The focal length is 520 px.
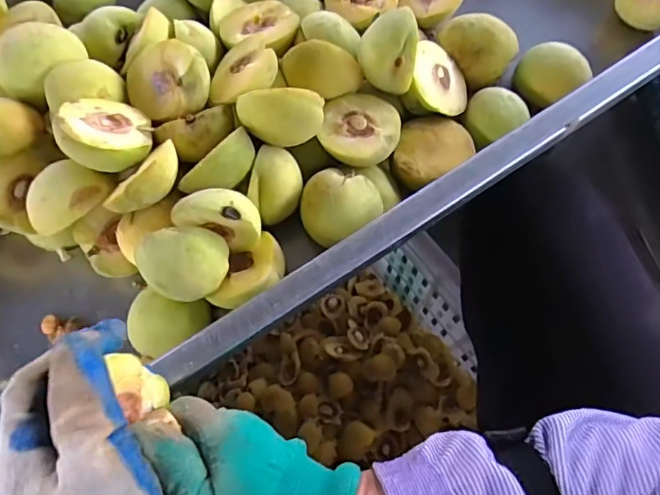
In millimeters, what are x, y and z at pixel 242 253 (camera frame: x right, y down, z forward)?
(-59, 4, 352)

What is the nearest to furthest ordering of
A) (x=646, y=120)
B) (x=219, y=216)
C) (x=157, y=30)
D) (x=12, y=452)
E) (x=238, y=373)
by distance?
(x=12, y=452), (x=219, y=216), (x=157, y=30), (x=238, y=373), (x=646, y=120)

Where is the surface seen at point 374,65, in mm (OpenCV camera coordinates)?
(32, -130, 375)

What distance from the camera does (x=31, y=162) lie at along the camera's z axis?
0.345 m

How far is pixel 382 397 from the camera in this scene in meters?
0.623

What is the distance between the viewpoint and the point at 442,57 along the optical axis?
1.345 ft

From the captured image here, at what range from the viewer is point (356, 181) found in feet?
1.151

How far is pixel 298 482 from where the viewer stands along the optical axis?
23.6 centimetres

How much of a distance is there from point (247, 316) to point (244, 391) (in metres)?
0.368

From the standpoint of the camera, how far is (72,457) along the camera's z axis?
211 millimetres

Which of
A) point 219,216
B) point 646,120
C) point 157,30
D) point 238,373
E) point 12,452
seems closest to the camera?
point 12,452

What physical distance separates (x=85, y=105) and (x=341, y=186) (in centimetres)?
17.3

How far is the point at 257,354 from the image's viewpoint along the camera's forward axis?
672mm

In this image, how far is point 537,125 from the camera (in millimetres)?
363

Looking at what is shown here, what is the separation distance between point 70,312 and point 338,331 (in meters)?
0.357

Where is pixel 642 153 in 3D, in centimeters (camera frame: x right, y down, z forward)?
(47.8, -14.3, 79.8)

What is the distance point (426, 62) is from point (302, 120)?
0.388 feet

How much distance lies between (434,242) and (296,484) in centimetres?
31.6

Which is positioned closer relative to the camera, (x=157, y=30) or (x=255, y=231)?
(x=255, y=231)

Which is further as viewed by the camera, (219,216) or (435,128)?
(435,128)

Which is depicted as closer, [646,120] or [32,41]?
[32,41]

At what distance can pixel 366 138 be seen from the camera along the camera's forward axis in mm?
370
